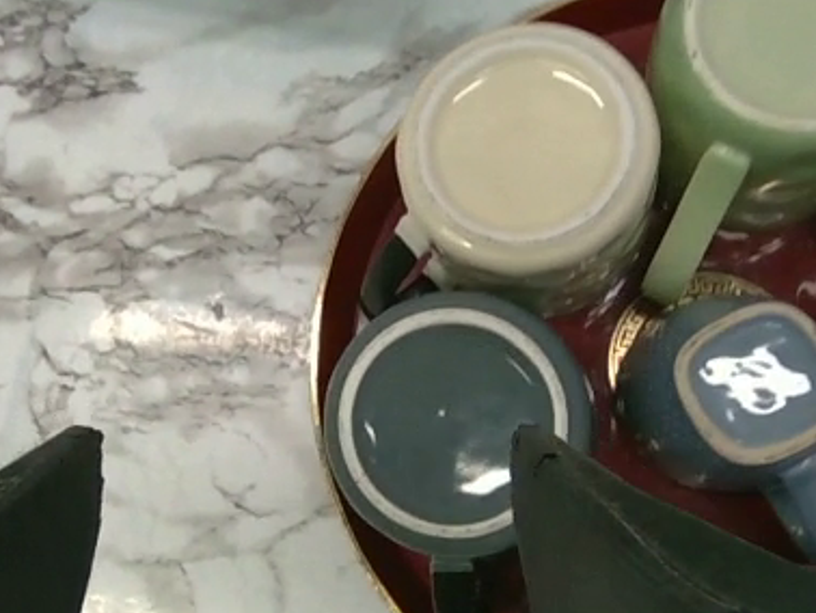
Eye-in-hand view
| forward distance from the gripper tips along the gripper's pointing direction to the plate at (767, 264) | 6 inches. |
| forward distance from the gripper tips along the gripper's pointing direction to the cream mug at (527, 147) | 5 inches. |
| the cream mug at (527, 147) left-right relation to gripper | Right. |
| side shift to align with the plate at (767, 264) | 7 inches to the right. |
